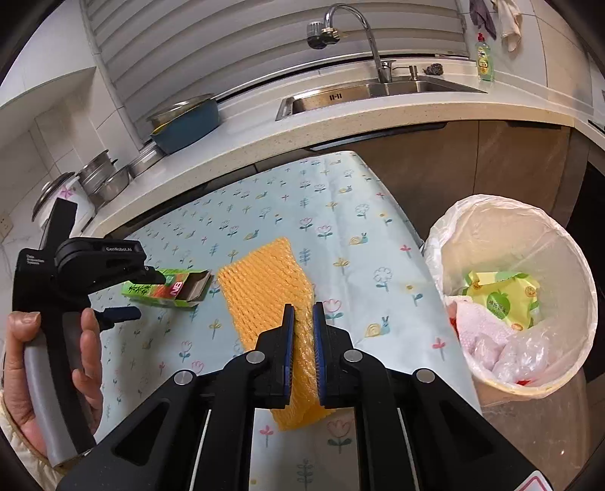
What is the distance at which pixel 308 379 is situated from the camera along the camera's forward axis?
10.2 centimetres

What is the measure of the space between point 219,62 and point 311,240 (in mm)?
954

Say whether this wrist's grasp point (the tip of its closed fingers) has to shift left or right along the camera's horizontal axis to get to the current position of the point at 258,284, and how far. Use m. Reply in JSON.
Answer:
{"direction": "left", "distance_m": 0.032}

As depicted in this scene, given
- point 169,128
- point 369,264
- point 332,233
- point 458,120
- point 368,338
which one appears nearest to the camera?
point 368,338

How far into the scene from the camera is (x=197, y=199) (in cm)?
45.7

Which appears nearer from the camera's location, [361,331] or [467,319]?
[361,331]

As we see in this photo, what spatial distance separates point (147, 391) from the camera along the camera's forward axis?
6.86 inches

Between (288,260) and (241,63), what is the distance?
98.1 centimetres

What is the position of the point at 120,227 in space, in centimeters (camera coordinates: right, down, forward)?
(-50.4, -7.3, 49.7)

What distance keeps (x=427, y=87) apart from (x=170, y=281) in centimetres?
94.7

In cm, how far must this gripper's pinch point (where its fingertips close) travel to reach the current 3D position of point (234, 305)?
5.5

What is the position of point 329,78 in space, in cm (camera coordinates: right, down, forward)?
(10.2, -68.9, 73.0)

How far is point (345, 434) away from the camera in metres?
0.116

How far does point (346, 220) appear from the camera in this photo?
0.259m

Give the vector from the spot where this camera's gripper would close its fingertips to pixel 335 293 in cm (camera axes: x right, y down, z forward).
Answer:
(2.6, -0.3, 6.9)

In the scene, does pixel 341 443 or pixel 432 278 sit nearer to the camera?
pixel 341 443

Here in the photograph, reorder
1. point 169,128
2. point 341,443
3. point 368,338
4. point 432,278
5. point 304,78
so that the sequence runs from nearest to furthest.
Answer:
1. point 341,443
2. point 368,338
3. point 432,278
4. point 169,128
5. point 304,78

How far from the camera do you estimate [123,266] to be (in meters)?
0.159

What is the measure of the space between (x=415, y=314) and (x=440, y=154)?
428 millimetres

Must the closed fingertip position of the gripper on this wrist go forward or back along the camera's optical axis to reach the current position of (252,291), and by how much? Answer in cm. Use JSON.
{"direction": "forward", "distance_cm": 2.6}

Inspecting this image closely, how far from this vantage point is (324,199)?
11.83 inches

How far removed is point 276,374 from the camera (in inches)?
2.82

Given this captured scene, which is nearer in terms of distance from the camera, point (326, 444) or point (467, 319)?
point (326, 444)

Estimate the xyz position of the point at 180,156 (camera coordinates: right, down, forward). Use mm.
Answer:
(-364, -289, 580)

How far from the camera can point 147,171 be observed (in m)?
0.682

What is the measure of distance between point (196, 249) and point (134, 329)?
15.0 cm

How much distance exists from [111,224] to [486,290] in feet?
2.750
